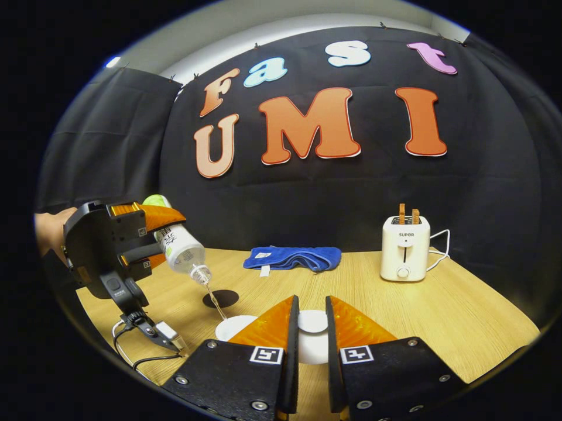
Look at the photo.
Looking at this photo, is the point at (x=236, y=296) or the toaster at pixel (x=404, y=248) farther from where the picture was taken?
The point at (x=236, y=296).
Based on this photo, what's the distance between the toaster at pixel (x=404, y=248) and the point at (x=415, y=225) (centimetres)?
6.6 centimetres.
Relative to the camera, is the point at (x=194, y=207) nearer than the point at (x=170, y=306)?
No.
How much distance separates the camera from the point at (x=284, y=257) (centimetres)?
62.4 centimetres.
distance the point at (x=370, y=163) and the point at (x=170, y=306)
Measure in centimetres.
73.6 centimetres.
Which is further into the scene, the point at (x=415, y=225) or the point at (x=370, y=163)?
The point at (x=370, y=163).
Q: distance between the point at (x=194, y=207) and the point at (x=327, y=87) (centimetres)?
86.4 centimetres.
